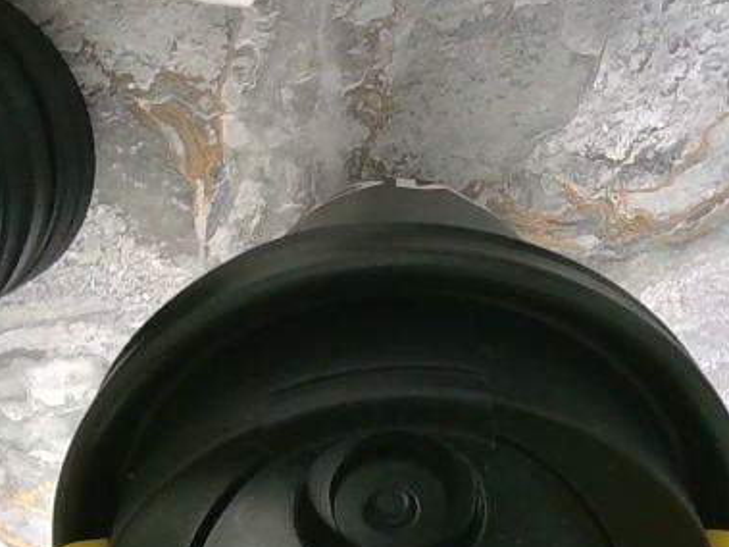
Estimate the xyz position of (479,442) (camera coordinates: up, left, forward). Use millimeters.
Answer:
(-16, -11, 70)

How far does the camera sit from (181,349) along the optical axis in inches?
3.28

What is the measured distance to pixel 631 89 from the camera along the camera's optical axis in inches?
7.76

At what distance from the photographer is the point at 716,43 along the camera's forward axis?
193 millimetres

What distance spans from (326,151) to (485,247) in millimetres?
132

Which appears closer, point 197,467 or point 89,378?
point 197,467

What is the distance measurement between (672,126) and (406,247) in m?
0.15

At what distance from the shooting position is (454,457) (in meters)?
0.07

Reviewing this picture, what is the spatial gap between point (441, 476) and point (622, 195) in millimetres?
152

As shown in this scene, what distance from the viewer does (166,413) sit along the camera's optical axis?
0.08 metres

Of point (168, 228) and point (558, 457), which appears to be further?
point (168, 228)

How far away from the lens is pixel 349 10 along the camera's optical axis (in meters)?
0.20

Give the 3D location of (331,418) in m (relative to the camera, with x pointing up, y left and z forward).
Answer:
(-0.014, 0.003, 0.070)

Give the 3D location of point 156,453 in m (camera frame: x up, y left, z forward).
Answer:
(-0.019, 0.022, 0.079)

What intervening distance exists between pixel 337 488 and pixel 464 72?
5.83 inches

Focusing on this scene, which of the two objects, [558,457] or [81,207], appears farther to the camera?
[81,207]

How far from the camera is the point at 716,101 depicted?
0.645 ft

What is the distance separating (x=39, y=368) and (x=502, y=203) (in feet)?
0.48

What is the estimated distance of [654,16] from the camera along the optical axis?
19.2cm

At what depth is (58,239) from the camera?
20.4cm
